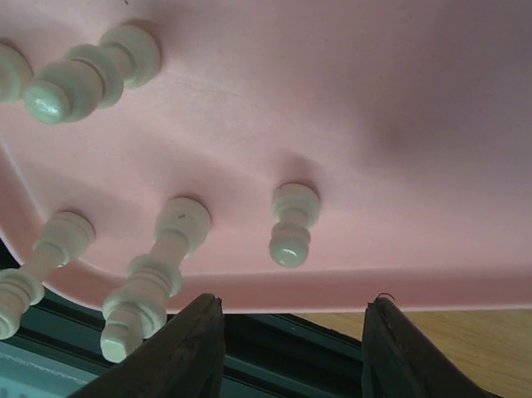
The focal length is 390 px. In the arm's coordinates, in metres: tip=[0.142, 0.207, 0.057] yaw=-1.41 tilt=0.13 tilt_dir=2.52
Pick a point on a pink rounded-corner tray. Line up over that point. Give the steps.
Pink rounded-corner tray: at (421, 81)
Going straight down, the gripper lands at: (303, 264)
Gap right in the picture ≈ 0.030 m
Gap up in the picture ≈ 0.046 m
Picture right, in the arm's axes = (cos(yaw), sin(yaw)) = (cos(-1.41), sin(-1.41)) = (0.160, -0.987)
Picture up, in the arm's axes = (-sin(yaw), cos(yaw)) = (0.987, 0.160)
Move = gap right × picture right + gap up × picture up = 0.030 × (0.160, -0.987) + 0.046 × (0.987, 0.160) = (0.050, -0.022) m
New position = tip + move = (0.142, 0.207) + (0.050, -0.022) = (0.192, 0.185) m
Length of the move = √(0.050² + (-0.022)²) = 0.055 m
Lined up to begin with (within 0.02 m)? 0.055 ≥ 0.02, so no
